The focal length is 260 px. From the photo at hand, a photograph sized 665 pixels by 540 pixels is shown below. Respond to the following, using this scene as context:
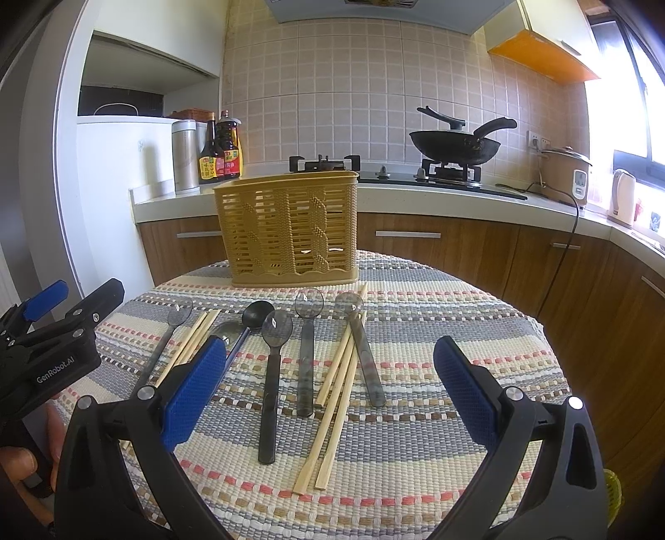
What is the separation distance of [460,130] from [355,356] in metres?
0.80

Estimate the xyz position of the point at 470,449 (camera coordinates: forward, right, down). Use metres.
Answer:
(0.128, 0.098, 0.128)

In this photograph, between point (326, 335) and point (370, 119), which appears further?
point (370, 119)

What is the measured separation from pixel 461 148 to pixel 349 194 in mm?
526

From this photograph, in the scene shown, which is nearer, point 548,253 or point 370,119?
point 548,253

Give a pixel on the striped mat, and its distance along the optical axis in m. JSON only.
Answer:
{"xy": [436, 316], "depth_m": 0.271}

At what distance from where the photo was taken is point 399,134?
36.45 inches

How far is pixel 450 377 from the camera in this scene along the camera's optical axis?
0.09 m

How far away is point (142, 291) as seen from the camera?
569 mm

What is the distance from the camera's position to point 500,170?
0.93 m

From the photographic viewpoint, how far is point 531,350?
0.661ft

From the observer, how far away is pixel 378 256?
1.369ft

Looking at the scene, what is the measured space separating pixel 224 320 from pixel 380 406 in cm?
20.0

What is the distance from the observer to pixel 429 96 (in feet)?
2.75

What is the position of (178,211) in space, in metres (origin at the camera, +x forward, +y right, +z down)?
(0.512, -0.362, -0.137)

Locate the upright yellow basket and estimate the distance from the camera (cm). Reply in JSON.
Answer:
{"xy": [288, 226], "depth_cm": 30.5}

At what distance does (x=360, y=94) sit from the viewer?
86.3 centimetres

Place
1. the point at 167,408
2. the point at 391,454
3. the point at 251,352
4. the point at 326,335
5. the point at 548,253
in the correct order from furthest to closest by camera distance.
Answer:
the point at 548,253 > the point at 326,335 > the point at 251,352 > the point at 391,454 > the point at 167,408

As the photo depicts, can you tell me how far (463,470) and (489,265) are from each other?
1.755 ft
